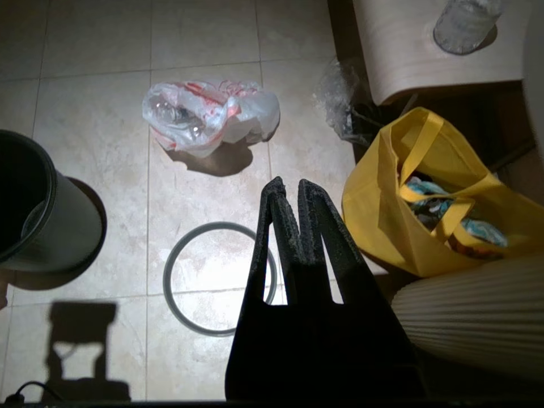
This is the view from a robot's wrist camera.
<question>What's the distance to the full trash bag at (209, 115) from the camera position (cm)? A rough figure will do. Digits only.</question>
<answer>72</answer>
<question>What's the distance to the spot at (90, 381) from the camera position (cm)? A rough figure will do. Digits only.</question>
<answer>76</answer>
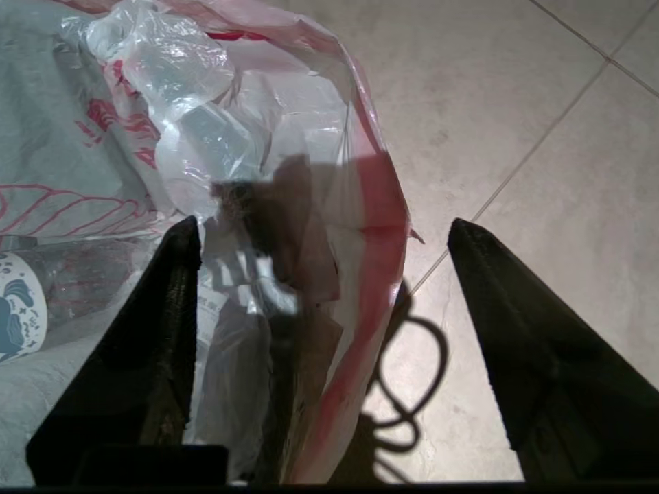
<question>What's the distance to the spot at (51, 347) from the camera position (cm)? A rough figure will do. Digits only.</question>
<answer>24</answer>
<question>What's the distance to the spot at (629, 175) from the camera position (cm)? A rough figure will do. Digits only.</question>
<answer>43</answer>
